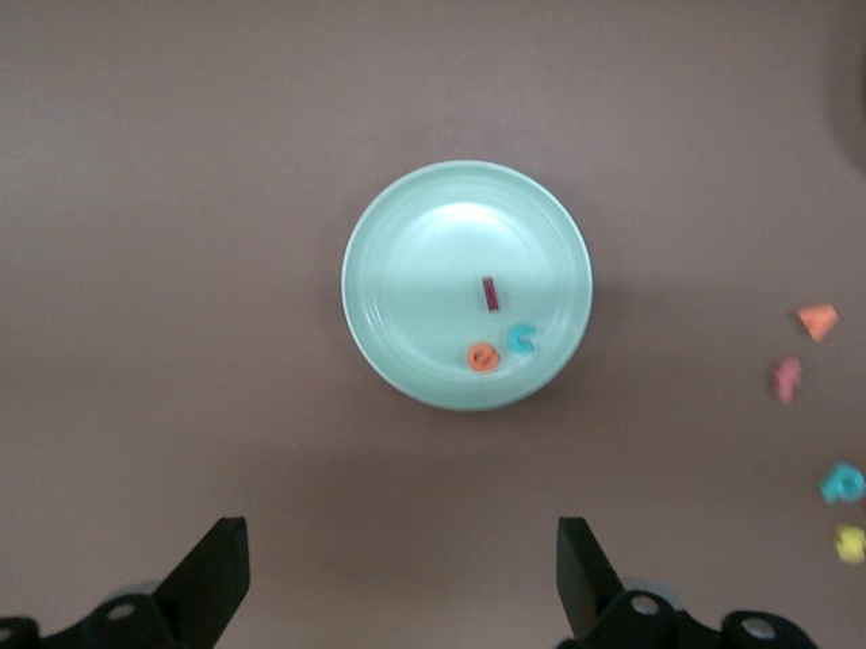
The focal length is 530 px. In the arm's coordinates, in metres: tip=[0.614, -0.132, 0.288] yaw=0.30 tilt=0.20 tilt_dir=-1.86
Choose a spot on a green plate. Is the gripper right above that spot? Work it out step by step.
Green plate: pixel (406, 272)
Where the gripper would land: (462, 319)
Gap right in the picture ~ -0.046 m
Gap up in the picture ~ 0.039 m
Picture right, in the arm's axes = (cos(yaw), sin(yaw)) = (cos(0.30), sin(0.30)) = (0.955, 0.296)
Picture up, in the arm's axes = (-sin(yaw), cos(yaw)) = (-0.296, 0.955)
Move = gap right * picture right + gap up * picture up = -0.046 * (0.955, 0.296) + 0.039 * (-0.296, 0.955) = (-0.055, 0.024) m
Target = tip + move = (0.614, -0.132) + (-0.055, 0.024) = (0.559, -0.108) m
Length of the move = sqrt((-0.055)**2 + 0.024**2) = 0.060 m
Lined up (within 0.02 m)? 0.060 >= 0.02, so no
